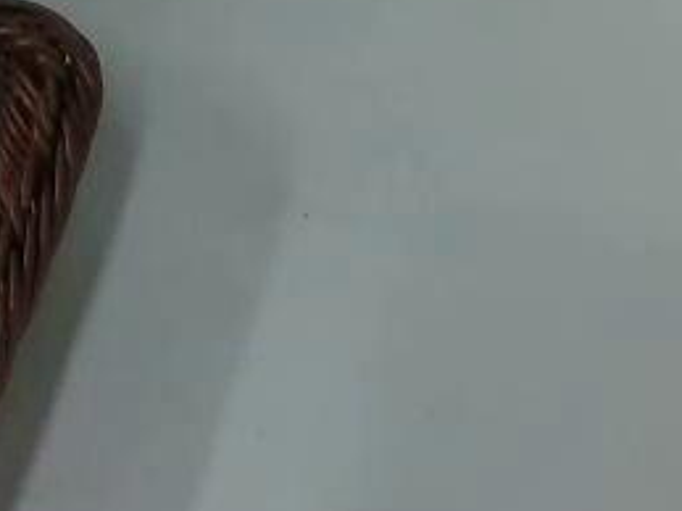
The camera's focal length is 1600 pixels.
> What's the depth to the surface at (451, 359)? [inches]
The camera is 17.9 in from the surface at (451, 359).
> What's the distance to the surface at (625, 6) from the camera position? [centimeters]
Roughly 51.6 cm from the viewpoint.
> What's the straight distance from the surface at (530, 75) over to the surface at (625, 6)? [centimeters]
Close to 4.1 cm.
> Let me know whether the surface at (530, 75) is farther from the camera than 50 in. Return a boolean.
false
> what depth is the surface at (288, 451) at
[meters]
The surface at (288, 451) sits about 0.442 m away.
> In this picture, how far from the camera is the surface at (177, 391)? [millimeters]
The camera is 454 mm from the surface at (177, 391).
